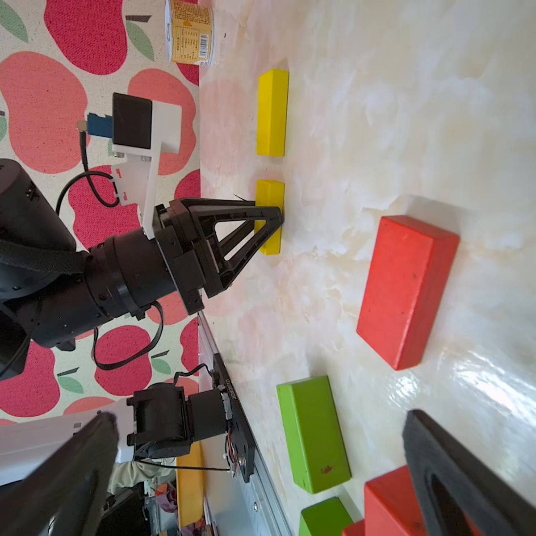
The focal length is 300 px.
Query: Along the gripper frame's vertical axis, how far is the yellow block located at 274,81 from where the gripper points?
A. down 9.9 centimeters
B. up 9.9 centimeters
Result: B.
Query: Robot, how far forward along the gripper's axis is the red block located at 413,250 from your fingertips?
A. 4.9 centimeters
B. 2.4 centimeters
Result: A.
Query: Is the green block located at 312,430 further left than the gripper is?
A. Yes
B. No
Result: B.
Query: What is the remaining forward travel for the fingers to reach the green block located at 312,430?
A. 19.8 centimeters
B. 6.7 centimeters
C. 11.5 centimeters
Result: B.
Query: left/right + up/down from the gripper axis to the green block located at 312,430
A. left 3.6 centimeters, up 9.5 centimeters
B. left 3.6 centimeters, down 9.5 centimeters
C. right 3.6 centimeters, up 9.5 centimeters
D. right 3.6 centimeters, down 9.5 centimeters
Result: D.
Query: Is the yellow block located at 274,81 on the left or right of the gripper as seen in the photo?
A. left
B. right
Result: B.
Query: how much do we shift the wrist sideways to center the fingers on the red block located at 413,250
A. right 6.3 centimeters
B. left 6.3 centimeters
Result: A.
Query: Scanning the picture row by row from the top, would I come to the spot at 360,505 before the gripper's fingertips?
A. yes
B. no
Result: B.
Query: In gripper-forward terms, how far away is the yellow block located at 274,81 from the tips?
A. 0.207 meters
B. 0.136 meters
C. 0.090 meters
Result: A.
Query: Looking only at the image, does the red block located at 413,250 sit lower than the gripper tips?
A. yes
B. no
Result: B.
